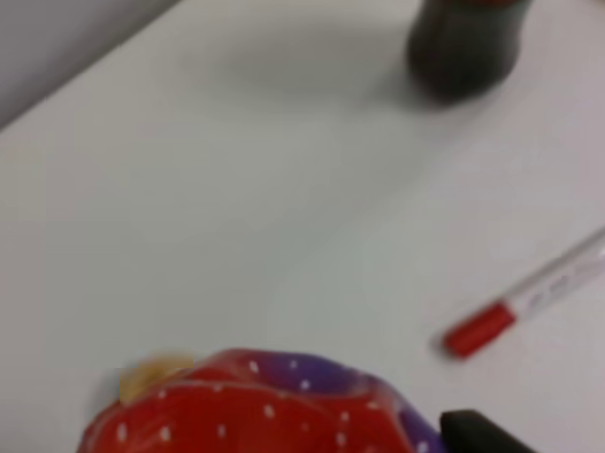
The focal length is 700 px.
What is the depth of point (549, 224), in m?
0.382
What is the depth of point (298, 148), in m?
0.413
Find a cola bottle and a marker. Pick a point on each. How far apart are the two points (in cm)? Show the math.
Cola bottle: pixel (468, 47), depth ≈ 37.3 cm
Marker: pixel (543, 289), depth ≈ 37.2 cm
Difference across the image ≈ 13.4 cm
Depth difference = 37.3 − 37.2 = 0.1 cm
Total distance = √(difference across the image² + depth difference²) = √(13.4² + 0.1²) = 13.4 cm
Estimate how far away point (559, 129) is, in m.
0.395
